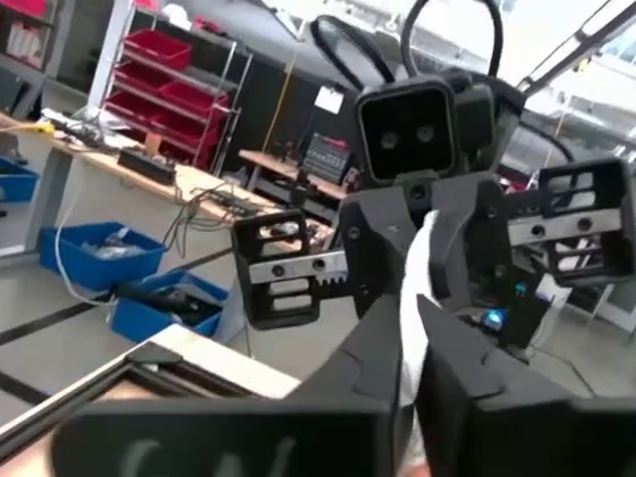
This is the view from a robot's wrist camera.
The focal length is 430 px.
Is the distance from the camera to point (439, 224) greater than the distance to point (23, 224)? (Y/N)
N.

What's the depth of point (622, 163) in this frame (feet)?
Approx. 0.6 ft.

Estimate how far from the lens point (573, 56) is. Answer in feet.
Approx. 8.8 ft.

